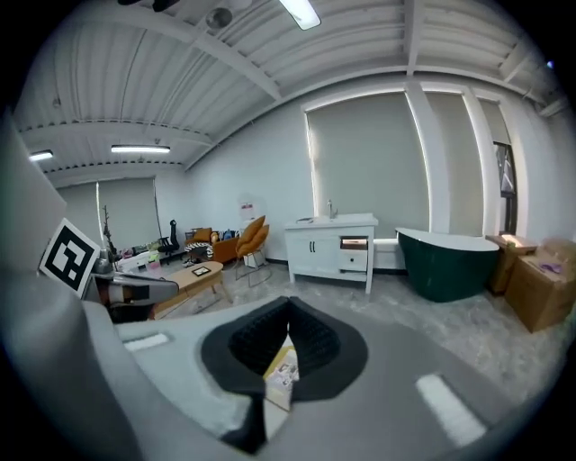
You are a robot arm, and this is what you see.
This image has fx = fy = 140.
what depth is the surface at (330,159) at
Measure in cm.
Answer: Roughly 169.0 cm
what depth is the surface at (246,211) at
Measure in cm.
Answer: Roughly 224.7 cm
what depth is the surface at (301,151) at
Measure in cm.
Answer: Roughly 180.1 cm
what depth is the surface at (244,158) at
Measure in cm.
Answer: Roughly 231.1 cm
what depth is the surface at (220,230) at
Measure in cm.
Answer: Roughly 311.8 cm
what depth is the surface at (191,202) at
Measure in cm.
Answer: Roughly 370.7 cm
